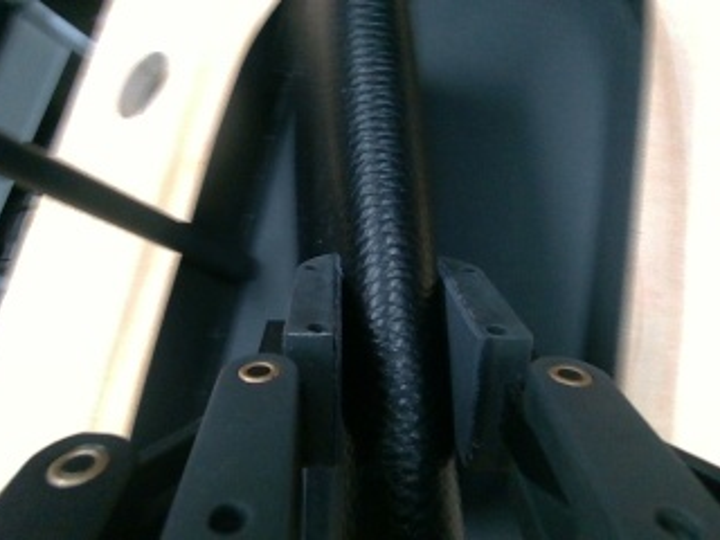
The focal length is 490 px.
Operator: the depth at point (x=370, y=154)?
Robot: 0.108 meters
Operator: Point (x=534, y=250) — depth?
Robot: 0.157 meters
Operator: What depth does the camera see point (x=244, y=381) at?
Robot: 0.069 meters
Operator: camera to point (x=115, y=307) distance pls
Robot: 0.255 meters
